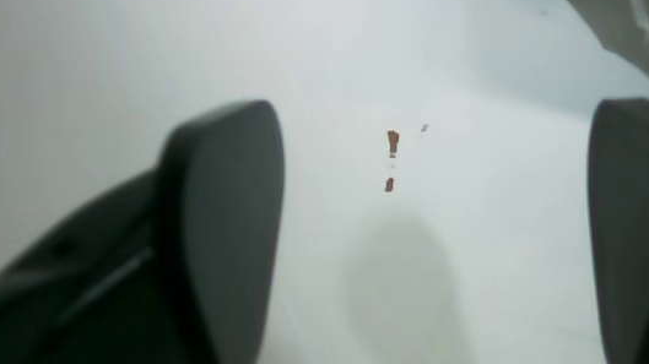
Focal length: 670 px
Question: Is pixel [318, 178] more in the foreground than pixel [19, 119]?
Answer: Yes.

Question: how far is it pixel [400, 362] to pixel [233, 25]
In cm, please. Leave out the unit.
Answer: 15.0

Question: What distance separates pixel [400, 362] from the camera in cm? Leave out the unit.
Answer: 18.5

Question: How far into the scene is pixel [546, 58], counting from the camera in cm? Leave out the unit.
Answer: 23.1

Question: What's the distance from my viewpoint to pixel [233, 25] in cm? Leave out the unit.
Answer: 27.0

Question: Of pixel [188, 223] and pixel [387, 304], which lies nearer to the camera?
Answer: pixel [188, 223]

